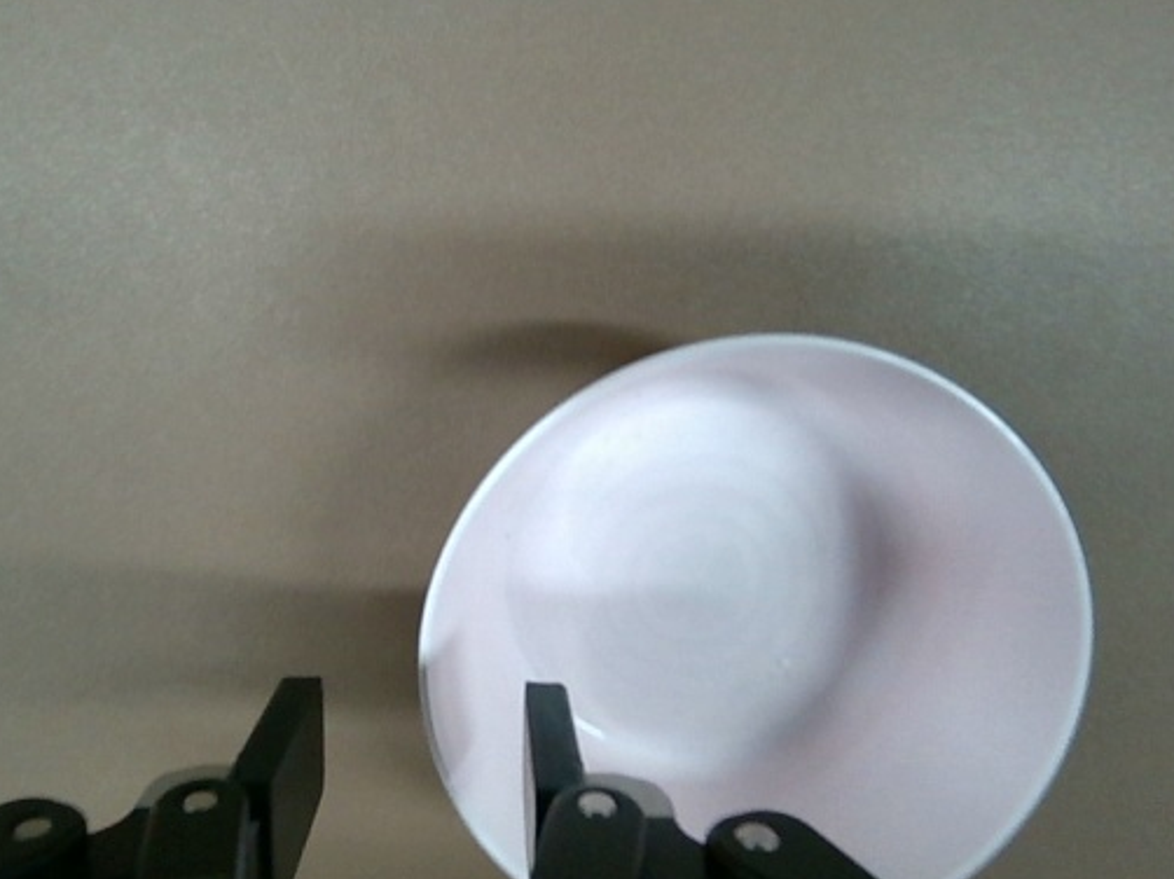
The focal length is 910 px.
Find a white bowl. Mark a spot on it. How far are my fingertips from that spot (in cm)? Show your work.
Where the fingertips would meet: at (420, 768), depth: about 16.4 cm
White bowl: at (793, 573), depth: about 20.9 cm
Forward = object depth - fingertip depth = 20.9 - 16.4 = 4.5 cm
Right of the fingertips: about 8.4 cm
Down from the fingertips: about -2.8 cm
Straight-line distance = sqrt(forward^2 + right^2 + down^2) = sqrt(4.5^2 + 8.4^2 + (-2.8)^2) = 9.9 cm
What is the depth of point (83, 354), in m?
0.20
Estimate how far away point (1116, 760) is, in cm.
22.3
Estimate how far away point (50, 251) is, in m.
0.19
